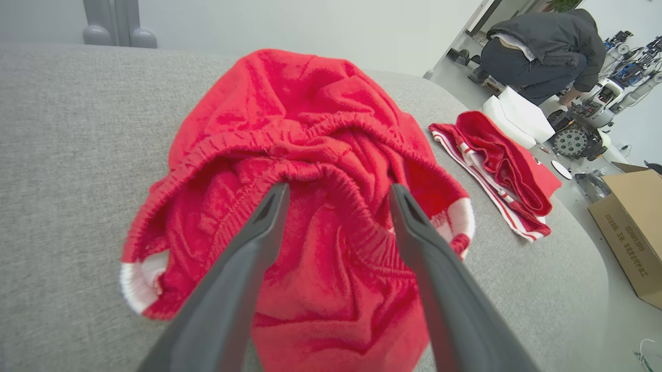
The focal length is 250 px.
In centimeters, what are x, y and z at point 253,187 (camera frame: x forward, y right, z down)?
(10.7, -3.3, 0.5)

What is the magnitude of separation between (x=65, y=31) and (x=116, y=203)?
1.591 feet

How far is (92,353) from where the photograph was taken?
9.3cm

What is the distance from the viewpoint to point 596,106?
169.4 centimetres

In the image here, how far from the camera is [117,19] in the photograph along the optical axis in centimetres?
41.5

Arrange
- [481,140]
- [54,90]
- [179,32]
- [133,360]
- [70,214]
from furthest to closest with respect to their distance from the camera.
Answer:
[179,32] > [481,140] > [54,90] > [70,214] > [133,360]

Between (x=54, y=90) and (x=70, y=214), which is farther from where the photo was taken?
(x=54, y=90)

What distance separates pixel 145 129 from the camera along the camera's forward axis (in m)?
0.165

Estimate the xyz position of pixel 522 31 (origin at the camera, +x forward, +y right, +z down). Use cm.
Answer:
(149.6, 117.7, -89.2)

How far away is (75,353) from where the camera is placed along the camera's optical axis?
0.297 ft

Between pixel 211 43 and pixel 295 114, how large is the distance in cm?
50.6

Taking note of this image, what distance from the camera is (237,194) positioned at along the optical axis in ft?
0.367

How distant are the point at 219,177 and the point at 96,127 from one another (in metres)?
0.110

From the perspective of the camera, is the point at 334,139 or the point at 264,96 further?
the point at 264,96

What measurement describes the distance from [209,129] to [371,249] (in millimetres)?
97

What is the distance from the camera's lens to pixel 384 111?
0.143 meters

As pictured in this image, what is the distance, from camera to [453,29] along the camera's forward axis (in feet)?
2.880

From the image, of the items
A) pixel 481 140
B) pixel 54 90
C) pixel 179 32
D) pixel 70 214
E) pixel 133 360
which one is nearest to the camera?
pixel 133 360

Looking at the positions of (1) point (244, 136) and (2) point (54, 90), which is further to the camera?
(2) point (54, 90)

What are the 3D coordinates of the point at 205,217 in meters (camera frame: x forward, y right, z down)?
(0.110, -0.055, 0.018)

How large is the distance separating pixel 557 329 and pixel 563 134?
2.222 meters

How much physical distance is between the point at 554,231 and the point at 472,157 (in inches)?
6.55

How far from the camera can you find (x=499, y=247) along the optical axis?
246 mm
